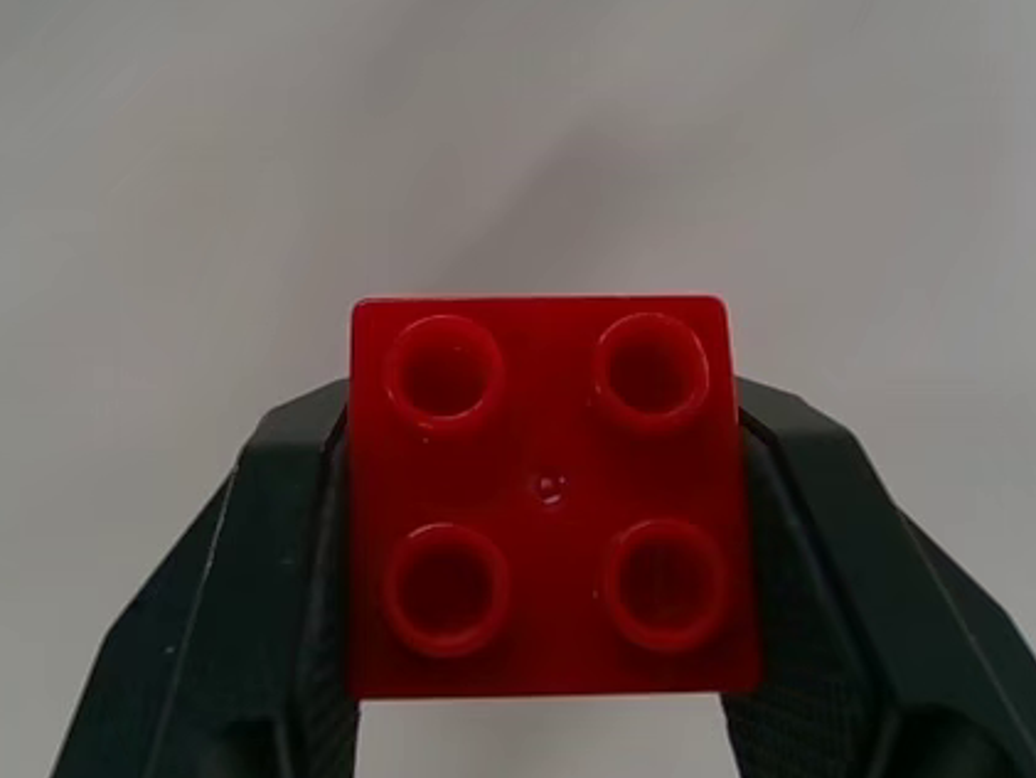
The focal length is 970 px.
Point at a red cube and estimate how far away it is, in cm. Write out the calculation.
Pixel: (549, 513)
Edges: (547, 299), (555, 693)
Size in the image = √((555 − 547)² + (693 − 299)²) = 394 px
Actual size ≈ 3.1 cm
Depth = focal length × actual size ÷ size in the image = 970 × 3.1 ÷ 394 = 7.6 cm
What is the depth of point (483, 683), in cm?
7.4
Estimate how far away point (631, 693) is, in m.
0.07
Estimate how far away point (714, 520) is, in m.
0.08
